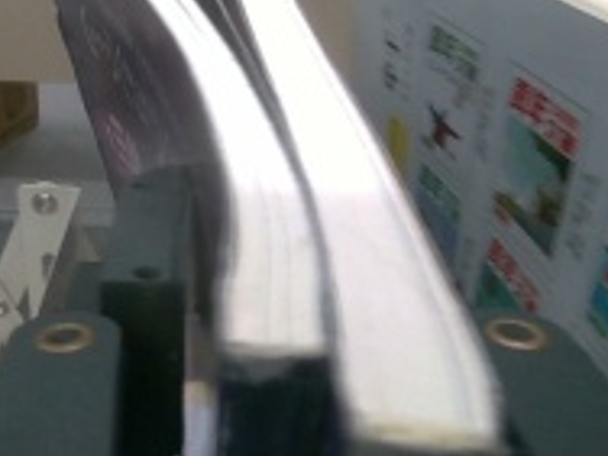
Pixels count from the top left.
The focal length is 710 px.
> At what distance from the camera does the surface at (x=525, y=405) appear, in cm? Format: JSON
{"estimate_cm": 6.7}
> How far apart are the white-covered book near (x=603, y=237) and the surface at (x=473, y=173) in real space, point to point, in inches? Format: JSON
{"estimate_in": 1.7}
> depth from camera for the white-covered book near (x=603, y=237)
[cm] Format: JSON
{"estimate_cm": 12.3}
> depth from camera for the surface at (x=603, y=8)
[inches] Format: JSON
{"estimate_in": 4.6}
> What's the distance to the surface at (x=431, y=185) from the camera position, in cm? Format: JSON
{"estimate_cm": 18.3}
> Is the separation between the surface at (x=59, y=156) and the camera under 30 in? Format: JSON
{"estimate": false}
